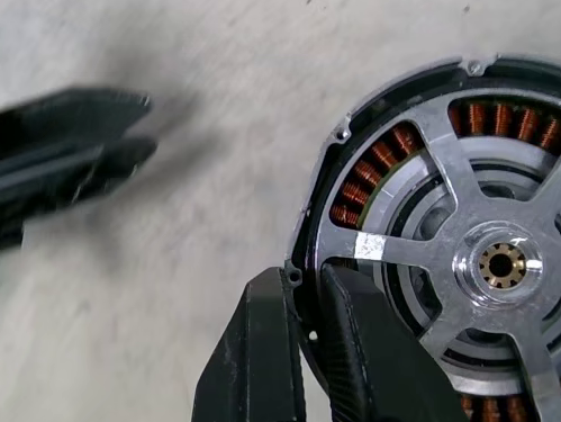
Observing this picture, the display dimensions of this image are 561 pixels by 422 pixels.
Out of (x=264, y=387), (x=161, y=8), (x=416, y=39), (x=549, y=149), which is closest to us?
(x=264, y=387)

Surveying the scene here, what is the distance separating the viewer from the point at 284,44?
16.3 centimetres

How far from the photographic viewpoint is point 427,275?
0.097 meters

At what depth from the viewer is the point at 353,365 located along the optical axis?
0.066 meters

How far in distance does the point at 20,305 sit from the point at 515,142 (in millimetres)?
202

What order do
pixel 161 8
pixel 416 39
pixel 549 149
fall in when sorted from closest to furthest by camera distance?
pixel 549 149, pixel 416 39, pixel 161 8

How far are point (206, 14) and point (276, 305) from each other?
0.146 metres

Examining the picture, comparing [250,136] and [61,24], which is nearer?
[250,136]

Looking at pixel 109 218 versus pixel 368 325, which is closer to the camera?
pixel 368 325

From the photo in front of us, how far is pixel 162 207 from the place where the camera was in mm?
171

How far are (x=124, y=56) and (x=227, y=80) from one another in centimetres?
6.0

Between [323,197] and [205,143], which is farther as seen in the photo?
[205,143]

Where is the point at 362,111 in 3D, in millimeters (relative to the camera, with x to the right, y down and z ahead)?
(18, -22, 101)

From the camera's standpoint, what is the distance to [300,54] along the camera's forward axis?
159 mm

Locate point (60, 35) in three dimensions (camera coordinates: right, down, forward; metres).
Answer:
(-0.114, -0.091, 0.225)

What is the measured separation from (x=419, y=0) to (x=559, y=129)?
2.74 inches

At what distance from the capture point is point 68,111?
159 millimetres

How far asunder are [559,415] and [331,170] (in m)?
0.066

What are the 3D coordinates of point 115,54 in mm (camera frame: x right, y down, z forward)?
(-75, -71, 201)

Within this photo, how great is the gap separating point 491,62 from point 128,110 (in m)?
0.116

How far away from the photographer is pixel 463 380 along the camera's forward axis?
9.4 cm

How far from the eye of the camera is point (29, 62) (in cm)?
23.4

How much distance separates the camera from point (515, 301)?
0.092 metres
